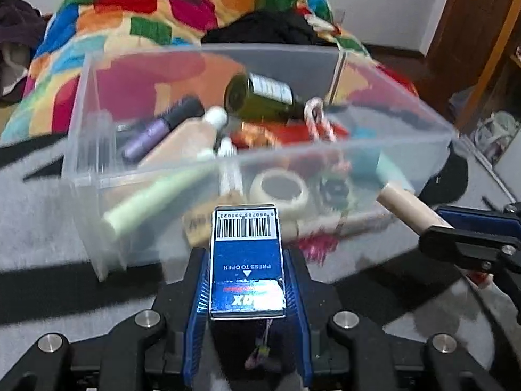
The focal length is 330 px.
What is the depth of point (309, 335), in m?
0.075
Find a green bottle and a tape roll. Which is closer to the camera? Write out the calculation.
Green bottle: pixel (252, 96), depth ≈ 26.7 cm
Tape roll: pixel (282, 188), depth ≈ 17.6 cm
Compare the depths: 17.6 < 26.7
Closer to the camera: tape roll
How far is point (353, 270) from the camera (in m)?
0.195
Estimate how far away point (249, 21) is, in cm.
74.8
